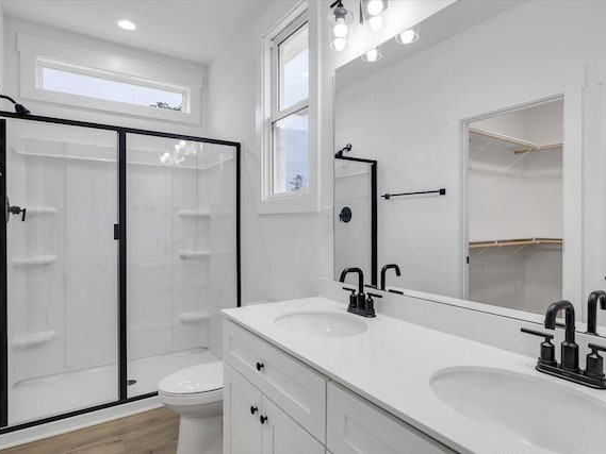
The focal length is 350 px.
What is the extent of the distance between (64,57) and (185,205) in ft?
5.22

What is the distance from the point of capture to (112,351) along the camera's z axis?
8.30 ft

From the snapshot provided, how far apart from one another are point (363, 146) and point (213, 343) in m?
2.14

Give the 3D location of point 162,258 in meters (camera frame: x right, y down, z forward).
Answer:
(-1.11, 0.25, 2.78)

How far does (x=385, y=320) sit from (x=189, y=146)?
212 cm

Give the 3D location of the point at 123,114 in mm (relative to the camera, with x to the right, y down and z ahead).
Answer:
(-1641, -1030, 3203)

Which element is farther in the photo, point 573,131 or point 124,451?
point 124,451

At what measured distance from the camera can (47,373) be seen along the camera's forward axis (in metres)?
2.45

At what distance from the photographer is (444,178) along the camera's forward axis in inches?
51.9

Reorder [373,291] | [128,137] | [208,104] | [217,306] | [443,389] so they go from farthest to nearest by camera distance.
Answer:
[208,104] > [217,306] > [128,137] > [373,291] > [443,389]

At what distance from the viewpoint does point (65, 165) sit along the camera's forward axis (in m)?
2.46

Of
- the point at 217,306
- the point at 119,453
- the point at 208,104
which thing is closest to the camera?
the point at 119,453

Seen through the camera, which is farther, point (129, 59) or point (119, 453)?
point (129, 59)

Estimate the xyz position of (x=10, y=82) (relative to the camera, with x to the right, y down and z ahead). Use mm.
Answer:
(-2267, -1122, 2716)

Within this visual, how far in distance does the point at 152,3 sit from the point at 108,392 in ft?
8.99

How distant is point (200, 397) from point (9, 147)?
189cm

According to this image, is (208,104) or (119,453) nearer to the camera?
(119,453)

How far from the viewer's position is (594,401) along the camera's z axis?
2.54 feet

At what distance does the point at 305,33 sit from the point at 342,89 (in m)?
0.68

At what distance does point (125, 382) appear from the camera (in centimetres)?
247

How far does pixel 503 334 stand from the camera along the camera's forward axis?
1.09 metres

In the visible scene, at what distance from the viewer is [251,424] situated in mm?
1363

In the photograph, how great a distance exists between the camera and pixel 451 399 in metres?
0.92
